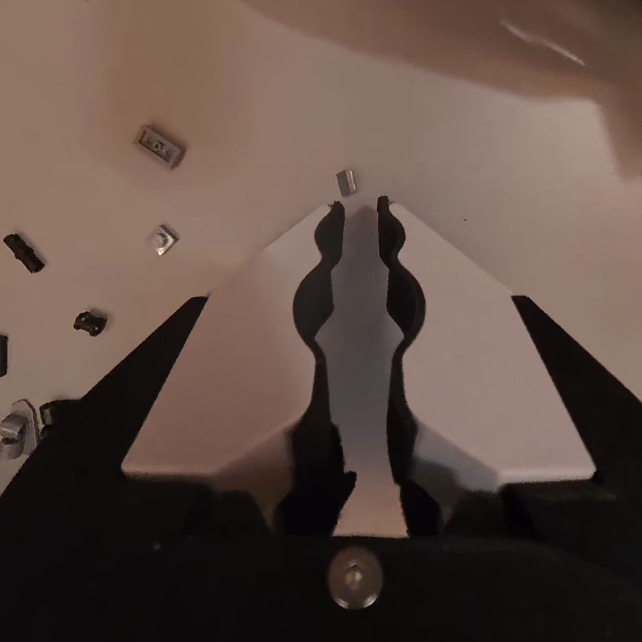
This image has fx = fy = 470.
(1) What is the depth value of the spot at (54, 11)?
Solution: roughly 160mm
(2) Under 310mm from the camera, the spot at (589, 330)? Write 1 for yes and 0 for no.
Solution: 1
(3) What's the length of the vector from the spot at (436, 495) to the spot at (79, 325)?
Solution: roughly 153mm
